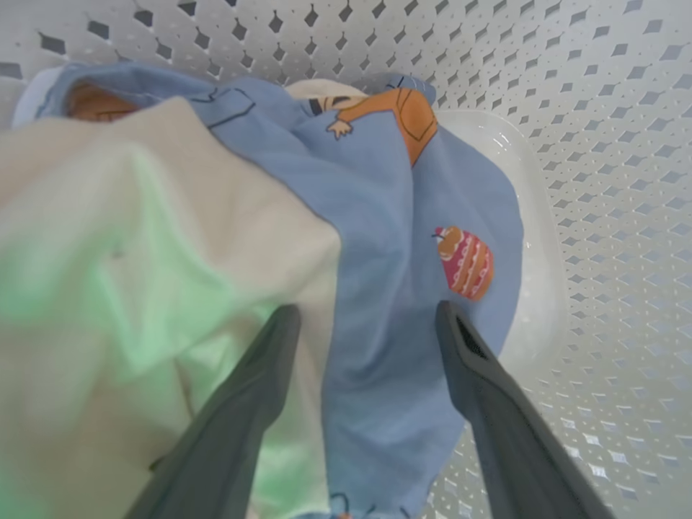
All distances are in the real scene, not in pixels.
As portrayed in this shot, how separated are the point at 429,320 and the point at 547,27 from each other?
0.14m

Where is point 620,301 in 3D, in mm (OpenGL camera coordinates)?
(145, -23, -176)

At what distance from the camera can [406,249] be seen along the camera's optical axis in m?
0.09

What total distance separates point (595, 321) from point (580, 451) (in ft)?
0.24

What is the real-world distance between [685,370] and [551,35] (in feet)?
0.52

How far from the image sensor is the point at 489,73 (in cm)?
17.2

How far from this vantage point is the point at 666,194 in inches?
5.68

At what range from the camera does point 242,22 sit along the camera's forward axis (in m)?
0.11

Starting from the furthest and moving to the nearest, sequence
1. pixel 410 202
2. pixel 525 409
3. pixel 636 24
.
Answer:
1. pixel 636 24
2. pixel 410 202
3. pixel 525 409

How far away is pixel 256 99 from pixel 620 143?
165mm

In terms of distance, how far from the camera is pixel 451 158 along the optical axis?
106mm

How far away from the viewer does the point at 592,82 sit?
0.498 feet

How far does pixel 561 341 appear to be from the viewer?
0.20m

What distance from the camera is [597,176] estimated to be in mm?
172

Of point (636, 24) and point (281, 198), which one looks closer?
point (281, 198)

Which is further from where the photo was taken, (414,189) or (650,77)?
(650,77)

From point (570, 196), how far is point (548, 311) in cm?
7.1

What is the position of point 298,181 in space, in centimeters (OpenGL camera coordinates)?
(-1.1, 1.8, -8.4)

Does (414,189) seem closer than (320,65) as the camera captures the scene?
Yes

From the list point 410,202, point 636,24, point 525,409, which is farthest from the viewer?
point 636,24

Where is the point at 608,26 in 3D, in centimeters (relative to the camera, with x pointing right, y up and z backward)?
(10.4, 9.4, -12.9)

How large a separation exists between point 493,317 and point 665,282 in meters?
0.12

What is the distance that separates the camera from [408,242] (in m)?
0.09
